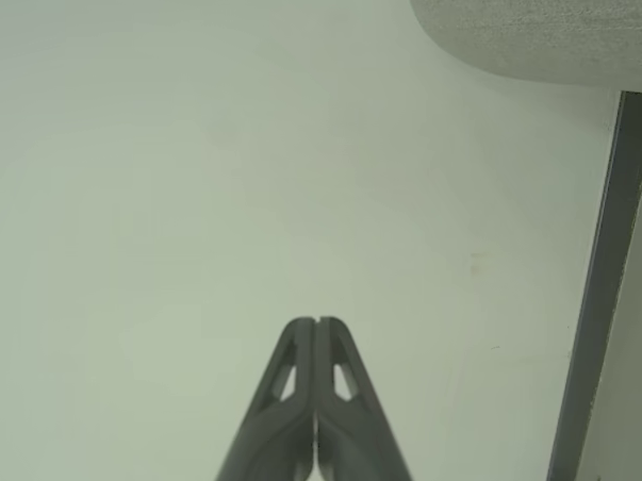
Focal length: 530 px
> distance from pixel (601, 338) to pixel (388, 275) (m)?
About 0.328 meters
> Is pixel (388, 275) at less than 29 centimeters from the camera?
No
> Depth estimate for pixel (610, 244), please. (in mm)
About 646 millimeters
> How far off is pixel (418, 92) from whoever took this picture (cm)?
About 56.3 centimeters
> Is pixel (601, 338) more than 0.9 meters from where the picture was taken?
No
